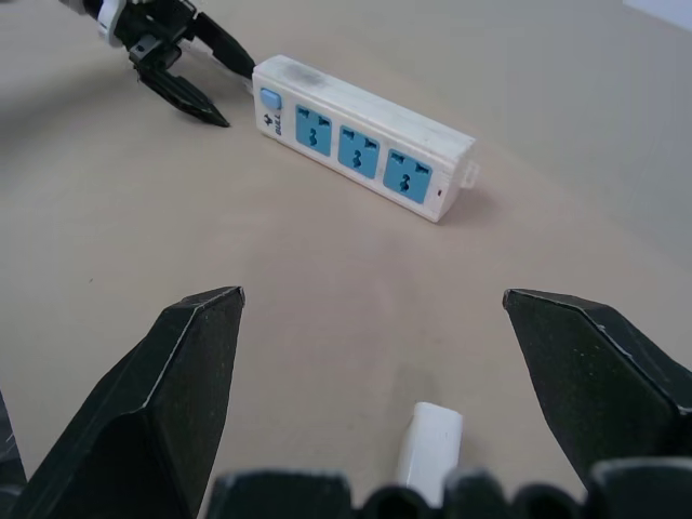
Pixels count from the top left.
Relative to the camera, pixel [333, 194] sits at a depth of 32.9 cm.
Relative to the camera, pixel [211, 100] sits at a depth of 39.0 cm.
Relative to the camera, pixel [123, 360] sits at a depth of 6.4 cm.
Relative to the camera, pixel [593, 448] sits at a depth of 7.0 cm.
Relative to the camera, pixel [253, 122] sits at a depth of 37.6 cm.
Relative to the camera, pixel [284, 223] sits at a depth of 30.6 cm.
